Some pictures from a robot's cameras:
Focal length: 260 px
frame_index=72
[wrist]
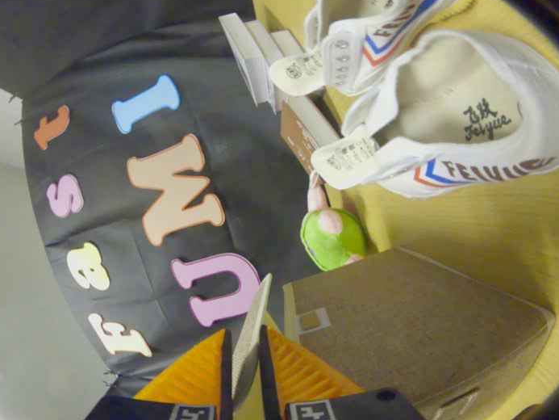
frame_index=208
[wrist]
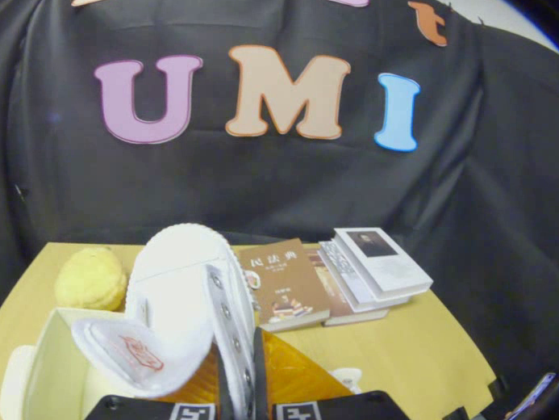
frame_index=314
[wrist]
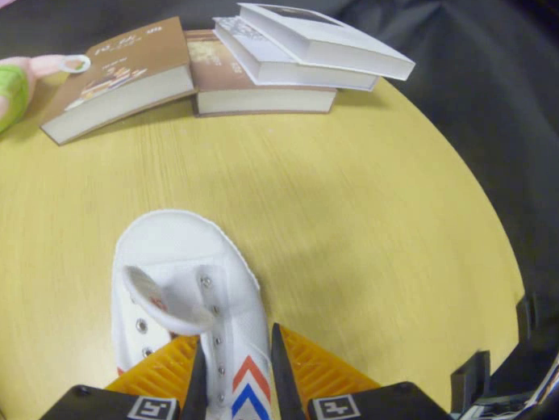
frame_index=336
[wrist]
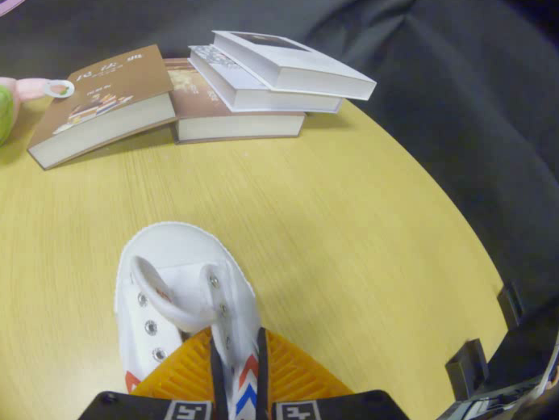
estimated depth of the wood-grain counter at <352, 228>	10.6 inches
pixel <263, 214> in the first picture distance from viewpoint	35.0 inches
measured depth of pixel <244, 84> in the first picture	32.8 inches
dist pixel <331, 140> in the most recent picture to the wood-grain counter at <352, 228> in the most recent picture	6.5 inches
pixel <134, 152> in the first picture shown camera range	33.5 inches
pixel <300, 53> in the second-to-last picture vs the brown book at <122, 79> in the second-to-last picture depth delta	1.3 inches
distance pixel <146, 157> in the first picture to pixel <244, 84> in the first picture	18.1 inches
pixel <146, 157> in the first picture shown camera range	33.6 inches
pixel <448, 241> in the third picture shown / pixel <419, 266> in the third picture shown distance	2.6 inches
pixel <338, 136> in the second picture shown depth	30.8 inches
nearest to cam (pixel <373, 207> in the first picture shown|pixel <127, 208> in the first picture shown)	pixel <373, 207> in the first picture shown
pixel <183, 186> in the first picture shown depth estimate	34.3 inches
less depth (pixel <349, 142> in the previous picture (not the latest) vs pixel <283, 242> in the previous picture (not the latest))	pixel <283, 242> in the previous picture (not the latest)
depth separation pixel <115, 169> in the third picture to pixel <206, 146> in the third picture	1.3 inches
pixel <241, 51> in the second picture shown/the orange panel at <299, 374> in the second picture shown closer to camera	the orange panel at <299, 374> in the second picture shown
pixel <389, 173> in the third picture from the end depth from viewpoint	34.5 inches
